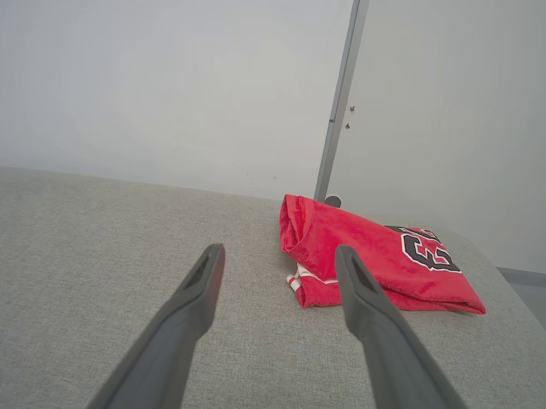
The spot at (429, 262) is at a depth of 32.0cm.
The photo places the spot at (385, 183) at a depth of 73.6cm.
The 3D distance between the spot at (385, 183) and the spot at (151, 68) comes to 60.8cm.
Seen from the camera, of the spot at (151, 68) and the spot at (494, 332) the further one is the spot at (151, 68).
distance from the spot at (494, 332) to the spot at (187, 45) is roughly 63.3cm
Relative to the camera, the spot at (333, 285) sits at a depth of 27.7cm.
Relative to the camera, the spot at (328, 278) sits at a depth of 28.3cm.
